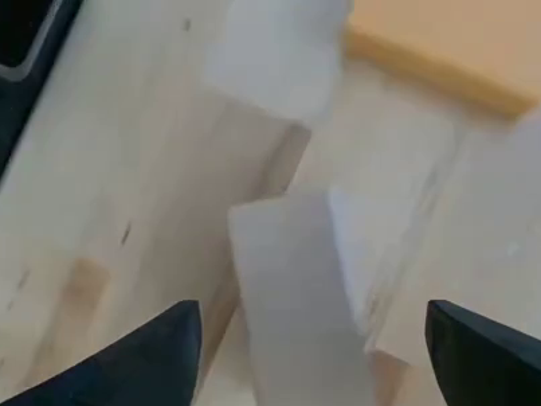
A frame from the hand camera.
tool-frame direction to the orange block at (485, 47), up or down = up
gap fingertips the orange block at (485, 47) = 9.0 cm
